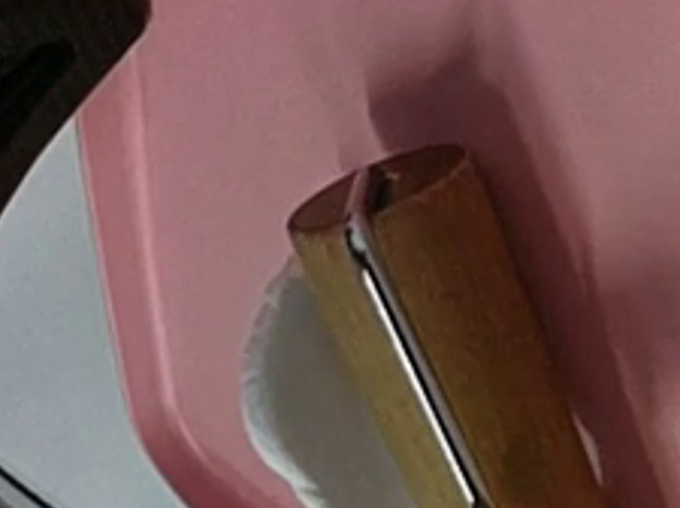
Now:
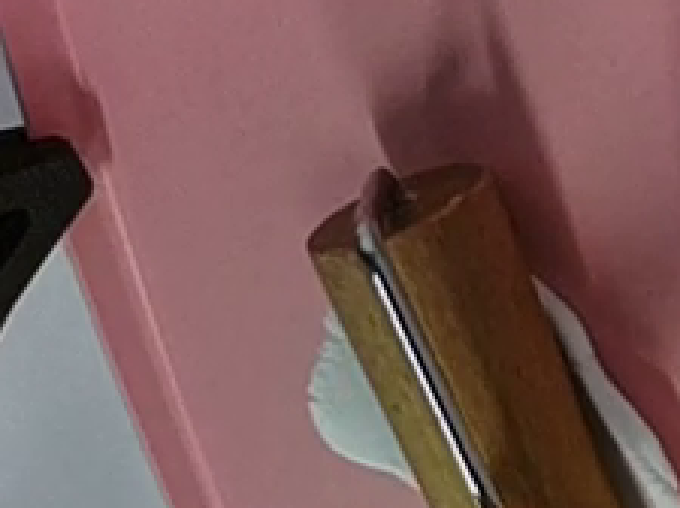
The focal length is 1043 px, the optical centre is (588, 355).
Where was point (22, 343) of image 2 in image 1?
[45, 200]
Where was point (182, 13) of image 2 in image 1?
out of view
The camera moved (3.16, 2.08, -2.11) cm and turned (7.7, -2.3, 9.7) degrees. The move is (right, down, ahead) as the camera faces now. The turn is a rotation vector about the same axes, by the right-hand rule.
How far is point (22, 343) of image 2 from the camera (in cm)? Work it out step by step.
Match in image 1: (45, 200)
Lens distortion: too large to triangulate
Estimated depth ≈ 28.3 cm
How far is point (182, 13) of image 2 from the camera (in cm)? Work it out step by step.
Match in image 1: out of view, so can't triangulate
Estimated depth ≈ 17.3 cm
